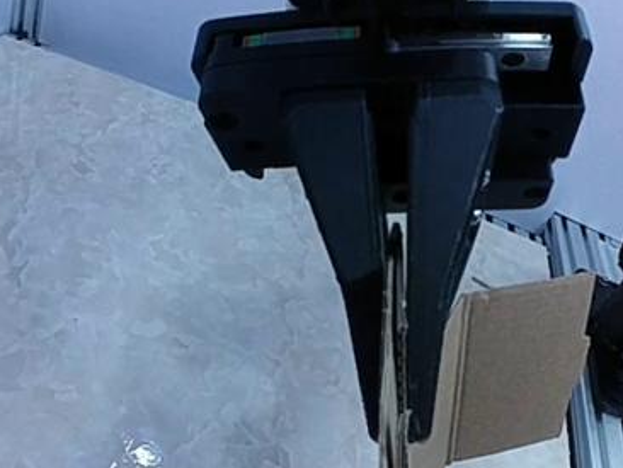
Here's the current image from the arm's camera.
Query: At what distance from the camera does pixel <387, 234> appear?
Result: 13.3 cm
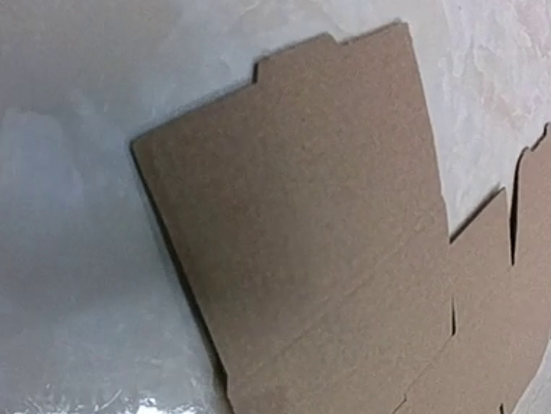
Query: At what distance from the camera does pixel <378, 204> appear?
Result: 15.1 cm
